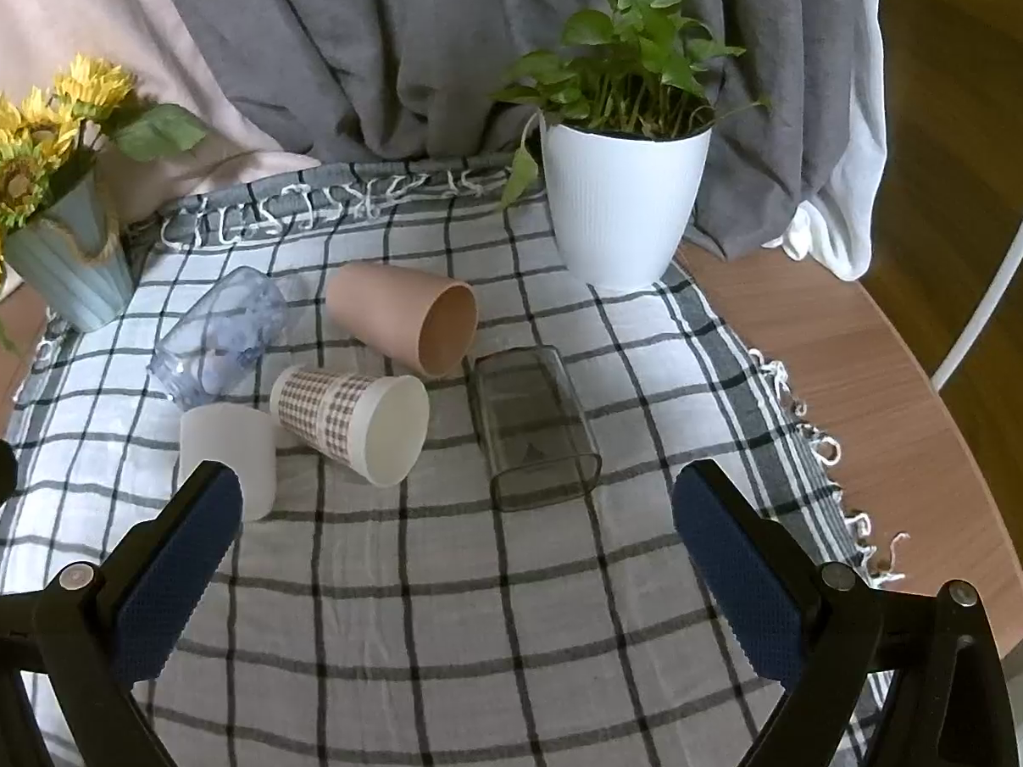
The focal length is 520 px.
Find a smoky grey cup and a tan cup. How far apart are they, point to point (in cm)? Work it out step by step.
Smoky grey cup: pixel (534, 428), depth ≈ 35.2 cm
Tan cup: pixel (403, 318), depth ≈ 35.7 cm
Difference across the image ≈ 11.8 cm
Depth difference = 35.7 - 35.2 = 0.5 cm
Total distance = √(difference across the image² + depth difference²) = √(11.8² + 0.5²) = 11.8 cm
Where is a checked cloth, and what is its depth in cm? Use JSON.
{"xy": [415, 648], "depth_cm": 25.1}
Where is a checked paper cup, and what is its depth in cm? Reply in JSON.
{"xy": [352, 417], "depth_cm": 29.7}
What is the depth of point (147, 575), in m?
0.066
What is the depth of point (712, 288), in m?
0.435
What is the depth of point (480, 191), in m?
0.551
